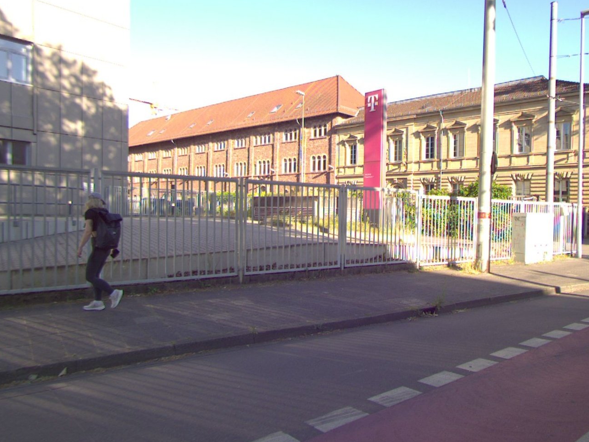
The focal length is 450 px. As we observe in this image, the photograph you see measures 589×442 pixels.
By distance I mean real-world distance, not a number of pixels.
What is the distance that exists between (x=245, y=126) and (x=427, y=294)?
2062 inches

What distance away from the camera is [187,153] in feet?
222

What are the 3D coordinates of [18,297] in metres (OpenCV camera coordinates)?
(-3.94, 1.06, 6.85)

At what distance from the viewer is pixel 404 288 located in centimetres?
884

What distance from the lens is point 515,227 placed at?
1375cm

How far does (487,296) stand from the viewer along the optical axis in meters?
8.40

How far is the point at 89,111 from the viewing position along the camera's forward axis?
28.3 m

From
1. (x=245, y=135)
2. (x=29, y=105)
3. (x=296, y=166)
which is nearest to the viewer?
(x=29, y=105)

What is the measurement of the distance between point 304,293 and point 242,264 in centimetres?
146

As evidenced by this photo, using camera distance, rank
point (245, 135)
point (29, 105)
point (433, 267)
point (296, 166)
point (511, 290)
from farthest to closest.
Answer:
point (245, 135), point (296, 166), point (29, 105), point (433, 267), point (511, 290)

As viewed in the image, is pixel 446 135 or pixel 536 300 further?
pixel 446 135

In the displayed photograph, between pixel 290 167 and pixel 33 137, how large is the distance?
104ft

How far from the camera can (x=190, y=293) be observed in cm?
785

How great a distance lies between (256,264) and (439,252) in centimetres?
590

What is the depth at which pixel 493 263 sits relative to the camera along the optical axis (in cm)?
1270

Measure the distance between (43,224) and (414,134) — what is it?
34.7 meters

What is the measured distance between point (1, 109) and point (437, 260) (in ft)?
80.3

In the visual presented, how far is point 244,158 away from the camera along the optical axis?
58375mm

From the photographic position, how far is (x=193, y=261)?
347 inches

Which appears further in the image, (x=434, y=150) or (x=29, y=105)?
(x=434, y=150)

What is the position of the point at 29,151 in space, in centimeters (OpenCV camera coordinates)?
(-1463, -374, 2638)

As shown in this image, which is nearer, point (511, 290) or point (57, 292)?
point (57, 292)

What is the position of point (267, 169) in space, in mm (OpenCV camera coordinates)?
(-3183, -6030, 55754)
